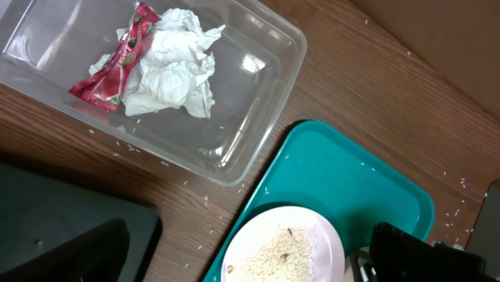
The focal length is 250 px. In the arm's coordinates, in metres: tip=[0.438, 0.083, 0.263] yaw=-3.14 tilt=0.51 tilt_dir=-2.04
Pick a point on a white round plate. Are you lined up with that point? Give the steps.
White round plate: pixel (254, 236)
Spot straight below the gripper: (208, 172)
Offset right in the picture ≈ 0.074 m
Offset up in the picture ≈ -0.104 m
Picture right, in the arm's axes = (cos(yaw), sin(yaw)) = (cos(-3.14), sin(-3.14)) = (-1.000, -0.002)
Picture up, in the arm's axes = (-sin(yaw), cos(yaw)) = (0.002, -1.000)
Move = offset right × picture right + offset up × picture up = 0.074 × (-1.000, -0.002) + (-0.104) × (0.002, -1.000) = (-0.074, 0.104) m
Target = tip + move = (0.438, 0.083) + (-0.074, 0.104) = (0.364, 0.187) m
Length of the move = √((-0.074)² + 0.104²) = 0.128 m
Lined up (within 0.02 m)? 0.128 ≥ 0.02, so no
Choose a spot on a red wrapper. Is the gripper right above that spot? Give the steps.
Red wrapper: pixel (99, 90)
Spot straight below the gripper: (208, 172)
Offset right in the picture ≈ -0.122 m
Offset up in the picture ≈ 0.089 m
Picture right, in the arm's axes = (cos(yaw), sin(yaw)) = (cos(-3.14), sin(-3.14)) = (-1.000, -0.002)
Picture up, in the arm's axes = (-sin(yaw), cos(yaw)) = (0.002, -1.000)
Move = offset right × picture right + offset up × picture up = -0.122 × (-1.000, -0.002) + 0.089 × (0.002, -1.000) = (0.122, -0.089) m
Target = tip + move = (0.438, 0.083) + (0.122, -0.089) = (0.560, -0.006) m
Length of the move = √(0.122² + (-0.089)²) = 0.151 m
Lined up (within 0.02 m)? 0.151 ≥ 0.02, so no
